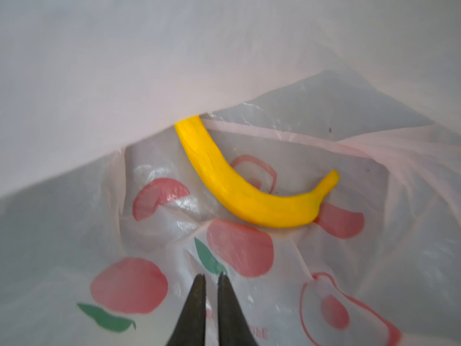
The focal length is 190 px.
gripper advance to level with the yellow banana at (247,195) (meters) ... 0.08
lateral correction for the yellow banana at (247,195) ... right
